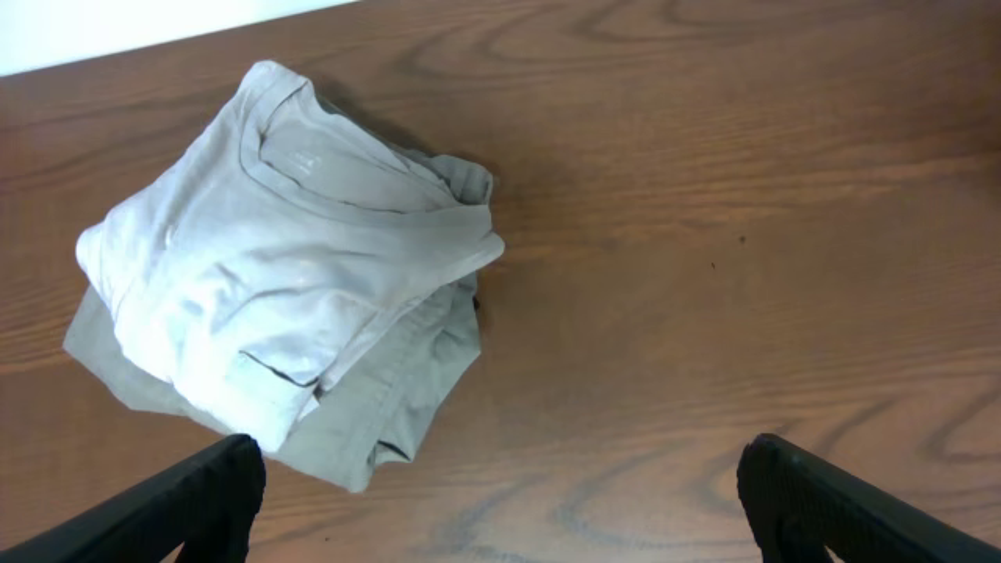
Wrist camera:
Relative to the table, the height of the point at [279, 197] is 0.171 m.
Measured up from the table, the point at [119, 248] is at 0.177 m.
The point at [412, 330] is 0.108 m above the table.
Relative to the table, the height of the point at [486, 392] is 0.000 m.
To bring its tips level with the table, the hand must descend 0.354 m.
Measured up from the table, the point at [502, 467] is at 0.000 m.
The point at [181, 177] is 0.168 m above the table.
